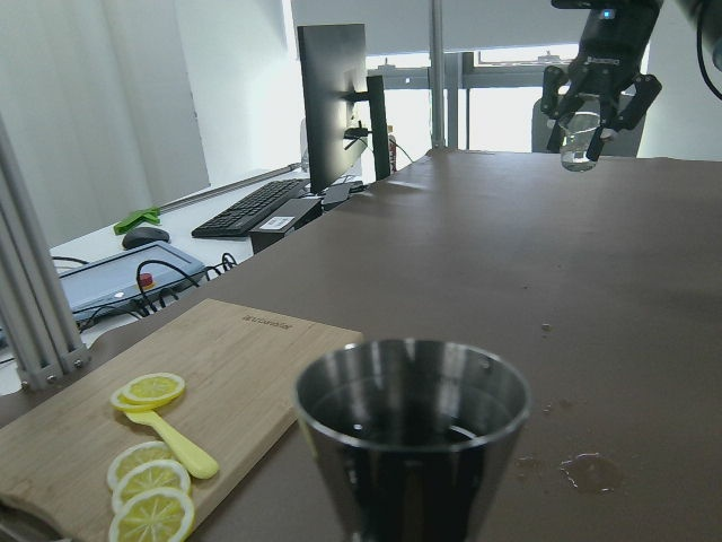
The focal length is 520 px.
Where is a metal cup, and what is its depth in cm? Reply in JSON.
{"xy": [410, 422], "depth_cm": 11.9}
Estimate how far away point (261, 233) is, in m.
1.089
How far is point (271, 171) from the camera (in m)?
1.802
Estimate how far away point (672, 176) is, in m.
1.126
